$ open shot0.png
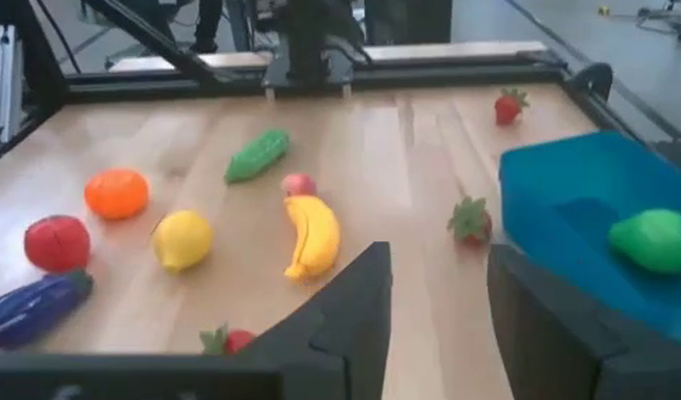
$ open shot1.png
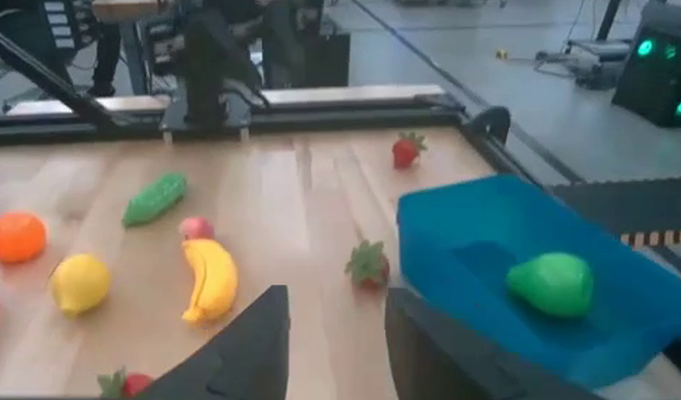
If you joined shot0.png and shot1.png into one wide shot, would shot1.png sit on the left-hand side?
no

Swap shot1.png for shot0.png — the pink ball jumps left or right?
right

